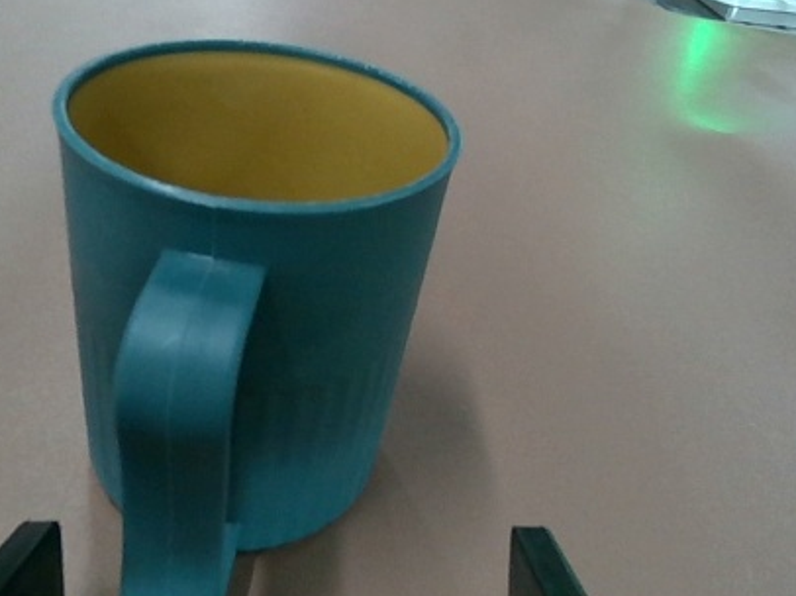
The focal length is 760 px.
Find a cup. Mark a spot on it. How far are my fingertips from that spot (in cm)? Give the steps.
Where the fingertips would meet: at (289, 539), depth ≈ 16.4 cm
Cup: at (263, 302), depth ≈ 13.0 cm
Ahead = object depth − fingertip depth = 13.0 − 16.4 = -3.4 cm
Right of the fingertips ≈ -0.2 cm
Down from the fingertips ≈ -5.4 cm
Straight-line distance = √(ahead² + right² + down²) = √((-3.4)² + (-0.2)² + (-5.4)²) = 6.4 cm
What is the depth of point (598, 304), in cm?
28.3
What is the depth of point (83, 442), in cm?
19.6
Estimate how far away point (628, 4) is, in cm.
73.2
